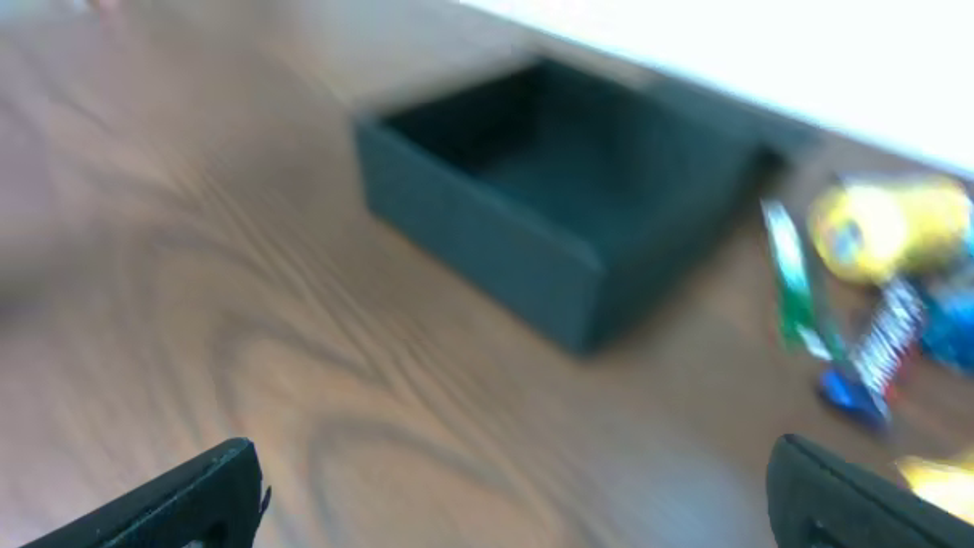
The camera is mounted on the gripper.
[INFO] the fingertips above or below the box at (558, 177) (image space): below
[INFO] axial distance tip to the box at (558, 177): 36.1 cm
